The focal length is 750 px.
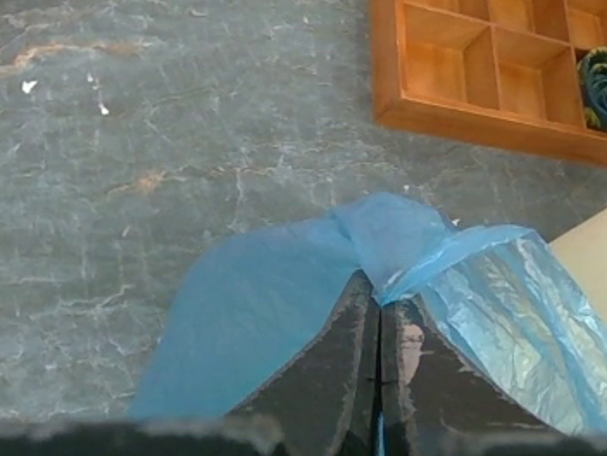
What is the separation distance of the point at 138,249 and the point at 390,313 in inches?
15.16

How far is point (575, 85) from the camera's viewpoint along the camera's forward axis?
1.996ft

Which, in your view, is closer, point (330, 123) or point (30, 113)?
point (30, 113)

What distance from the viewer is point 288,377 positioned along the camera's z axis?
3.67 inches

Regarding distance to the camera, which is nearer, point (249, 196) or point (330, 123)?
point (249, 196)

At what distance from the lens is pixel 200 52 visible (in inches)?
21.48

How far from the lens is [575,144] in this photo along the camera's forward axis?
1.988 feet

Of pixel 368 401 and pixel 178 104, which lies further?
pixel 178 104

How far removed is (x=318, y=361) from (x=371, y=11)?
0.554 meters

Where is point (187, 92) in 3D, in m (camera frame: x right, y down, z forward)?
(-0.080, -0.096, 0.532)

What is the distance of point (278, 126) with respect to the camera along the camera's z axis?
0.547m

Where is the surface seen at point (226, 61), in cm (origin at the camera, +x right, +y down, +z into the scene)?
(-5.5, -12.2, 55.1)

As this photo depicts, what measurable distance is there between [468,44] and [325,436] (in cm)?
59.0

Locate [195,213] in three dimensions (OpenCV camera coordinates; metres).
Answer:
(-0.069, -0.010, 0.505)

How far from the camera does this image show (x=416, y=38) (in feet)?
1.994

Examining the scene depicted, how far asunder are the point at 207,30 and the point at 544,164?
30.1 cm

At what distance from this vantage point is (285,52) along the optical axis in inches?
22.48

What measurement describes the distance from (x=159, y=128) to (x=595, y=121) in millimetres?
349

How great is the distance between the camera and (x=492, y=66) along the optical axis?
1.968ft

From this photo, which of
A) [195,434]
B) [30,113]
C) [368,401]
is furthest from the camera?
[30,113]

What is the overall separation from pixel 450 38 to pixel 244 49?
0.586 feet

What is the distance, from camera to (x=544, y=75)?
643mm

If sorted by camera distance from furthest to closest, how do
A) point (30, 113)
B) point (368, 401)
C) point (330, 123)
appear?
point (330, 123) > point (30, 113) > point (368, 401)
